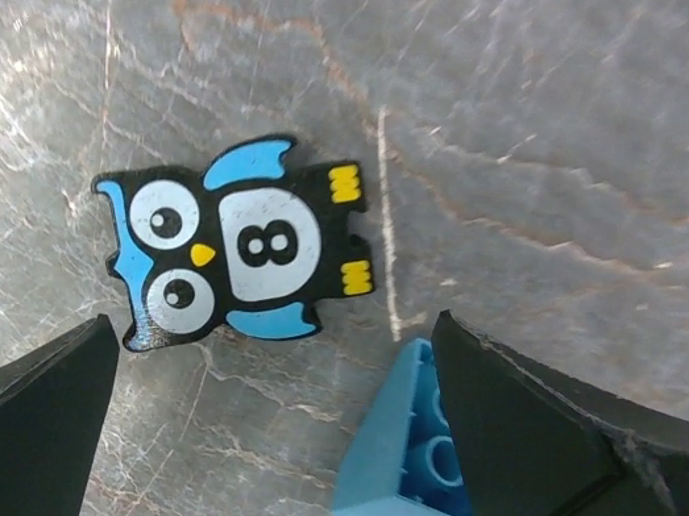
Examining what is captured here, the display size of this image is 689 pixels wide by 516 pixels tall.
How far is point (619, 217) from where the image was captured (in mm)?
183

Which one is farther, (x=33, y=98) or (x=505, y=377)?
(x=33, y=98)

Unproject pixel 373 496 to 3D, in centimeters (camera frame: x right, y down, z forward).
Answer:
(0.7, 6.3, 15.1)

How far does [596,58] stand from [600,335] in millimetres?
84

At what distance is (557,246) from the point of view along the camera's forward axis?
0.18 metres

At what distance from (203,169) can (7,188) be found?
55 mm

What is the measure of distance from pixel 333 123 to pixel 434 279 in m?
0.06

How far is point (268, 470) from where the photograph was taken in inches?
7.01

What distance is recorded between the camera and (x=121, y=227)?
0.456 ft

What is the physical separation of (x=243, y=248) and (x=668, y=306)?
137 millimetres

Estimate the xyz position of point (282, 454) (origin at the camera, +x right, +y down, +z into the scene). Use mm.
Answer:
(-20, 62, 178)

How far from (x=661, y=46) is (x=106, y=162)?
0.534 feet

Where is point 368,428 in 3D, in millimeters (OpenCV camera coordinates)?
(7, 52, 174)

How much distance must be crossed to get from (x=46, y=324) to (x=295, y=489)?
9.3 cm

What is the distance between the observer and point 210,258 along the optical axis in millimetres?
145

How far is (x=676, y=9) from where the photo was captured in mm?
174

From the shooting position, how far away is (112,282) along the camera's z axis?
0.16 metres

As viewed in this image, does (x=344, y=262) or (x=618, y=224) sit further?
(x=618, y=224)

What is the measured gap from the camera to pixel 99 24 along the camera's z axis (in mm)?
146

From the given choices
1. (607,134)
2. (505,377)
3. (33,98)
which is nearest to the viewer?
(505,377)

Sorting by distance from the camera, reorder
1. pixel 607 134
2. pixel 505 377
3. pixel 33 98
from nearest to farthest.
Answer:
pixel 505 377 → pixel 33 98 → pixel 607 134

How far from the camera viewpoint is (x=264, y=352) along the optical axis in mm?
171
